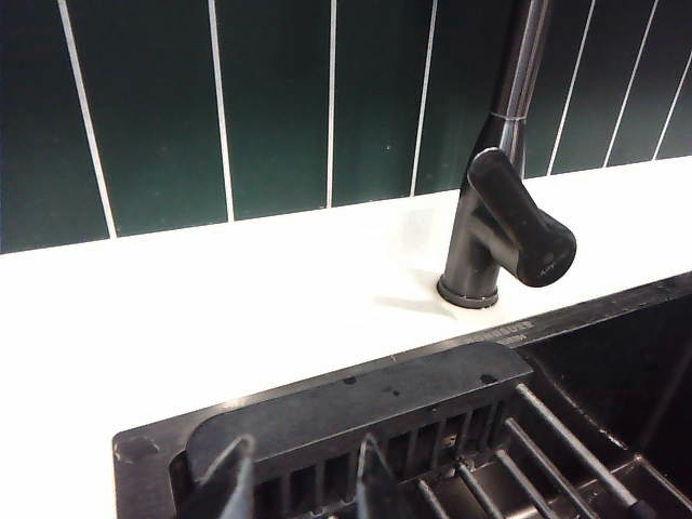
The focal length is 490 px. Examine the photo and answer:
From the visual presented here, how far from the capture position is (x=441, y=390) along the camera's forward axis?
29.3cm

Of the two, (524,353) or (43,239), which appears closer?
(43,239)

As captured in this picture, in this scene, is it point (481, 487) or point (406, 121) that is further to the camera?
point (406, 121)

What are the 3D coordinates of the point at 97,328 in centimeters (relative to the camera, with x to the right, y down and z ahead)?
(-17.4, 4.6, 33.3)

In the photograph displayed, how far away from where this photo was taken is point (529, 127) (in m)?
0.442

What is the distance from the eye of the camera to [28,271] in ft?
1.006

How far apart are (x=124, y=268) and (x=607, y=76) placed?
43.7 cm

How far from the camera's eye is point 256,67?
12.29 inches

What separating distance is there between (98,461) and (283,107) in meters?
0.235

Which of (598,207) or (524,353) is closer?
(524,353)

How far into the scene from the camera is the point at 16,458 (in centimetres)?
24.4

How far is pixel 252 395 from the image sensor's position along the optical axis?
0.286m

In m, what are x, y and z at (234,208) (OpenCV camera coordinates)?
(-0.087, -0.038, 0.353)

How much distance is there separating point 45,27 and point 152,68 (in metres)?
0.055

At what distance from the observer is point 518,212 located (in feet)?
0.892

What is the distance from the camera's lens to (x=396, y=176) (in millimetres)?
400

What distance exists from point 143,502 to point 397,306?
0.692 feet

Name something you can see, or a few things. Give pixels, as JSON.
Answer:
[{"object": "faucet", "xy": [503, 231]}]
